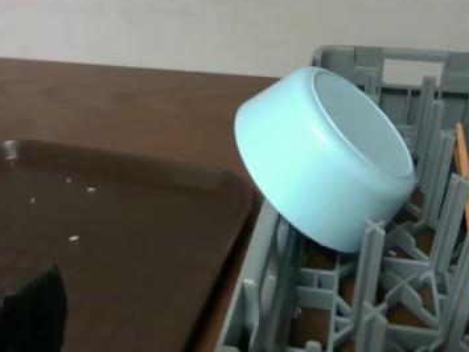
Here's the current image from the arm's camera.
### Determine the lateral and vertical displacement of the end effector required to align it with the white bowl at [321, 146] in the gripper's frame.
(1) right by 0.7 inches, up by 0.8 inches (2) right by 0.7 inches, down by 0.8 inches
2

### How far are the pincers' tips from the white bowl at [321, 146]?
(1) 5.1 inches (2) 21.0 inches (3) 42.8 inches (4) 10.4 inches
1

